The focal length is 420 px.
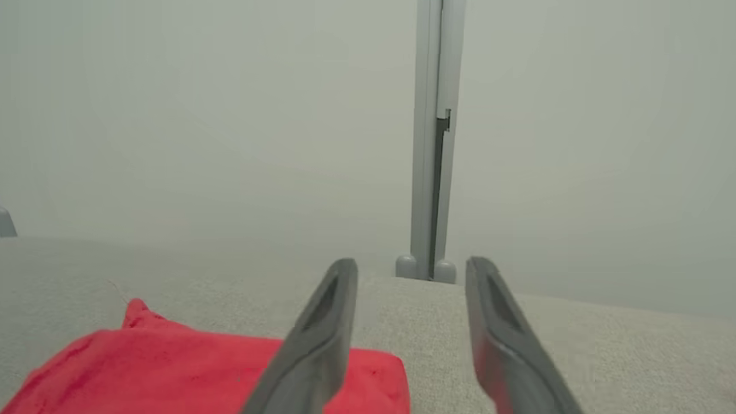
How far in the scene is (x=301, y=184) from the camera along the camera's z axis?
0.760 metres

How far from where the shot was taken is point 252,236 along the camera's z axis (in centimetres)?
82.6

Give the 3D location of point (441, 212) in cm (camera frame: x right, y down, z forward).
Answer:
(12.4, 0.9, 69.9)

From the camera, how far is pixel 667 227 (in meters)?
0.591

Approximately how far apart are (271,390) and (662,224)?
0.693m

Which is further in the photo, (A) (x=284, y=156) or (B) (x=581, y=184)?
(A) (x=284, y=156)

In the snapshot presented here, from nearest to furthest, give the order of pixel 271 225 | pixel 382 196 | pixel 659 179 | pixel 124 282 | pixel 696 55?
pixel 124 282
pixel 696 55
pixel 659 179
pixel 382 196
pixel 271 225

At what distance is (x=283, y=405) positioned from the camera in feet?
0.225

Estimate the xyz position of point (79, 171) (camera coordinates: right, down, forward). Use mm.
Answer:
(-576, -71, 893)

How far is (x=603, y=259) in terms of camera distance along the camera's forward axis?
25.05 inches

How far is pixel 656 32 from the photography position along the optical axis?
0.525 m

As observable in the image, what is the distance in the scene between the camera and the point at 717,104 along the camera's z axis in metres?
0.525

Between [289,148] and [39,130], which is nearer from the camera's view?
[289,148]

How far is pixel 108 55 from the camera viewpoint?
78.6 cm

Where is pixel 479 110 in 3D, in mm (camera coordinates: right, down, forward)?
(167, -144, 628)

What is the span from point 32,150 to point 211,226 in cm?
41.5

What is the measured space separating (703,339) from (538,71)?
403mm

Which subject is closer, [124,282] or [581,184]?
[124,282]

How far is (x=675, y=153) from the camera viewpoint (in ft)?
1.832

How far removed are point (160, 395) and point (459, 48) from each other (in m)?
0.565

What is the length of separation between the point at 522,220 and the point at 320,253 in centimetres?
36.8

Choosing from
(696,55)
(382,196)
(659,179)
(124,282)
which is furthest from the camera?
(382,196)

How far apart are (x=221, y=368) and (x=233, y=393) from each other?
0.015 meters
